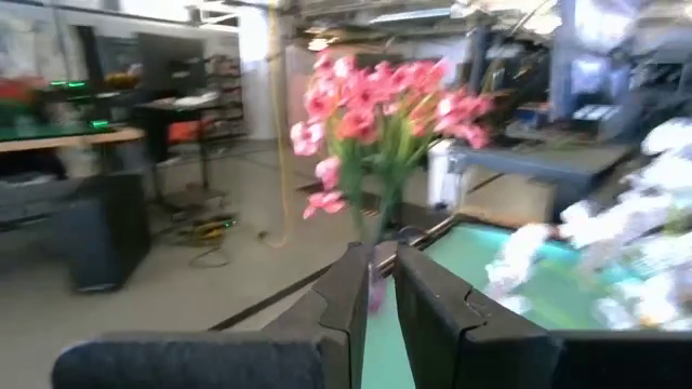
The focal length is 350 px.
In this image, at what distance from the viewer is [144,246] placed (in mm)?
2395

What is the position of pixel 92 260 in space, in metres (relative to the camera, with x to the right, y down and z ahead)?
(-1.429, 0.352, 1.929)

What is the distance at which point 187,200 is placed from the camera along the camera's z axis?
3215 mm

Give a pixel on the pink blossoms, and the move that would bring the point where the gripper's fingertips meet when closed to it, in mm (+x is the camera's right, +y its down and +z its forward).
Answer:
(377, 108), offset (24, -124, 303)

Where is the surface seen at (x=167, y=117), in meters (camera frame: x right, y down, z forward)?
(-1.525, -0.675, 2.914)

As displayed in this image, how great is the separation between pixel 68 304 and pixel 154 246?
704mm

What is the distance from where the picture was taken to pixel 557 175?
98.3 cm

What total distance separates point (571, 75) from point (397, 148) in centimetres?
84.6

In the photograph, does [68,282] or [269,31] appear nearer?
[68,282]

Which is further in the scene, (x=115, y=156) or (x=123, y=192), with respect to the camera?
(x=115, y=156)

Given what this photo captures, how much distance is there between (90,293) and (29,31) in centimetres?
260.7

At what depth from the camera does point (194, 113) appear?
310.1 cm

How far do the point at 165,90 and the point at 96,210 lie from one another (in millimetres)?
1220

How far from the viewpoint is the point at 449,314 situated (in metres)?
0.06

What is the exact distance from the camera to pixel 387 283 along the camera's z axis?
25.21 inches

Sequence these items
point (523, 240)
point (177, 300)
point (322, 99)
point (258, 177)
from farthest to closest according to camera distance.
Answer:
point (258, 177) > point (177, 300) > point (322, 99) > point (523, 240)

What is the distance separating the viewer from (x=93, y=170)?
233.4 cm

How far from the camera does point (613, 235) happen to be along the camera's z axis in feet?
0.69
